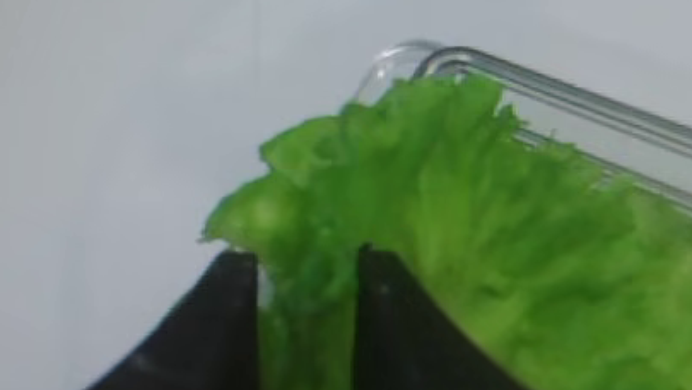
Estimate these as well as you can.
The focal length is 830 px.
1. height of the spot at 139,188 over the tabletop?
Its height is 0 cm.
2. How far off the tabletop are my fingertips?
The drop is 10 cm.
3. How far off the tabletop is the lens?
The camera is at 22 cm.
